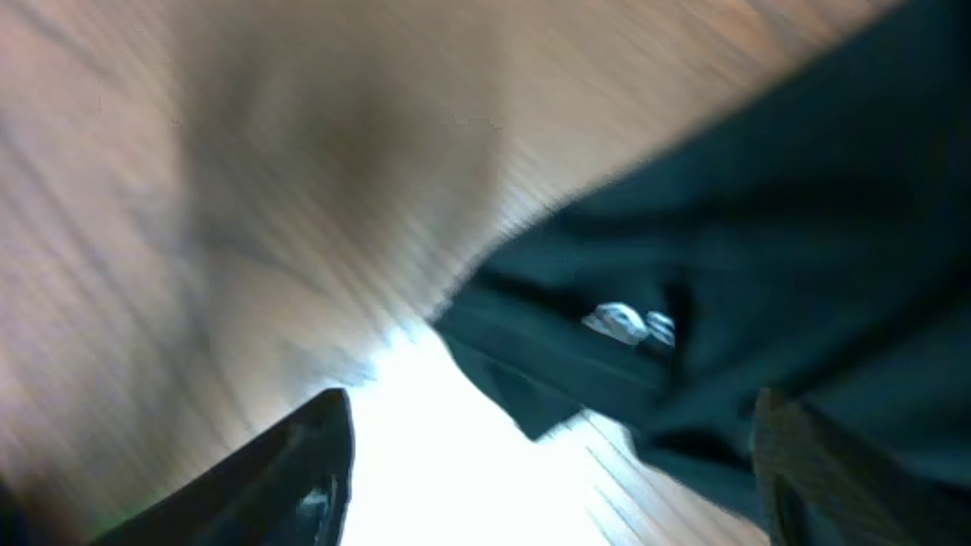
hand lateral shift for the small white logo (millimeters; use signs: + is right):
23
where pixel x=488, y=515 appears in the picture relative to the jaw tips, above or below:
below
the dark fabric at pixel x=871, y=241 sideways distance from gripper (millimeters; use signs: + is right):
110
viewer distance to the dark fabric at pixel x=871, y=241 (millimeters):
198
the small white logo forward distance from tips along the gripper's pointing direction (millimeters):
108
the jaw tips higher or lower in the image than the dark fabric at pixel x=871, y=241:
lower
